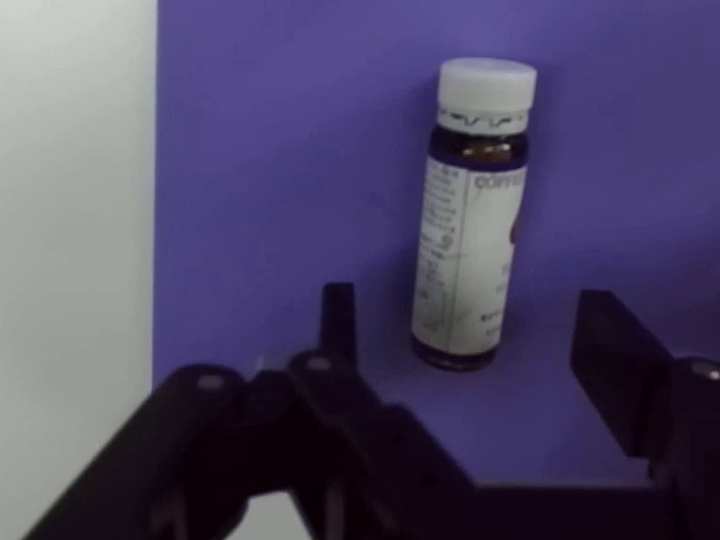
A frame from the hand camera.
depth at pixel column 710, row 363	0.129 m
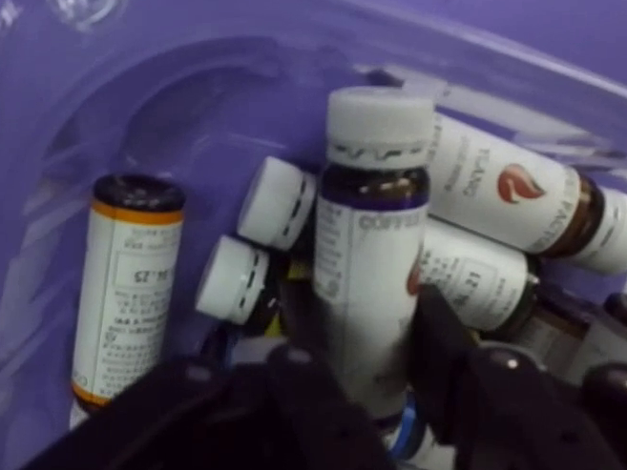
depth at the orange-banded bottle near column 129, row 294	0.173 m
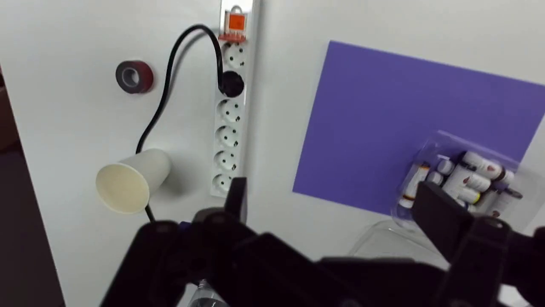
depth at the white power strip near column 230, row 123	0.489 m
